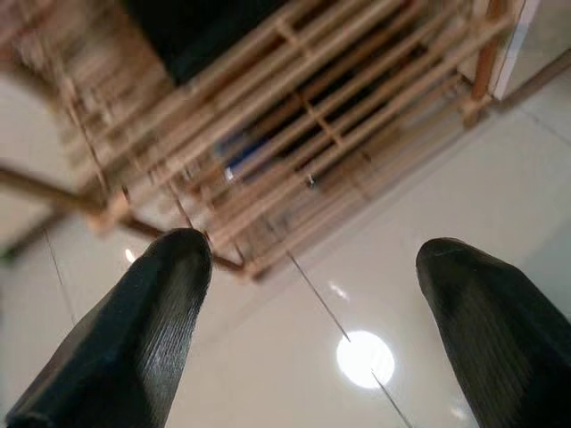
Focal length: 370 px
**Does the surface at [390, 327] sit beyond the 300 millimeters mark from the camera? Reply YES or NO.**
YES.

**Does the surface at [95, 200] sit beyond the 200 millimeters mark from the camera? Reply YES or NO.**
YES.

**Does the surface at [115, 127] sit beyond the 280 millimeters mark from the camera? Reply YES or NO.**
YES.

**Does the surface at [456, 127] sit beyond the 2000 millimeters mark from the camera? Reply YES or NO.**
NO.

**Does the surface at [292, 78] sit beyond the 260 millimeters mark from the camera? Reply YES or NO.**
YES.

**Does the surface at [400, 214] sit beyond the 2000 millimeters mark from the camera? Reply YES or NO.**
NO.

